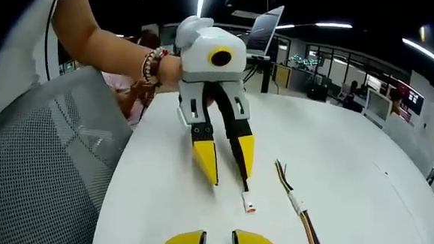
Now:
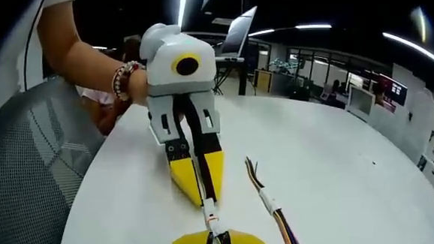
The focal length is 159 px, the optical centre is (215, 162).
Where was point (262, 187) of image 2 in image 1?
[291, 189]
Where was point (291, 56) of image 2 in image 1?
[310, 53]
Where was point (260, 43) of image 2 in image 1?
[280, 38]
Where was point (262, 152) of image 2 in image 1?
[289, 154]
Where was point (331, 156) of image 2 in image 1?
[349, 163]
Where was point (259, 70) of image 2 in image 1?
[278, 65]
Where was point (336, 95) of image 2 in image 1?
[354, 97]
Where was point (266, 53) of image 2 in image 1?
[286, 48]
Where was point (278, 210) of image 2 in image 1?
[305, 212]
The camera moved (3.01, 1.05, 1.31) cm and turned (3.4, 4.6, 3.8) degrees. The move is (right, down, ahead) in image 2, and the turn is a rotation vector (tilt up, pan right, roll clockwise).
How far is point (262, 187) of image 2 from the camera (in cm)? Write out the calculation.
In image 1: (291, 189)
Lens distortion: too large to triangulate
Depth ≈ 18.2 cm
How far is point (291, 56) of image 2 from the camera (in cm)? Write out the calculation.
In image 1: (310, 53)
Lens distortion: too large to triangulate
Depth ≈ 454.1 cm
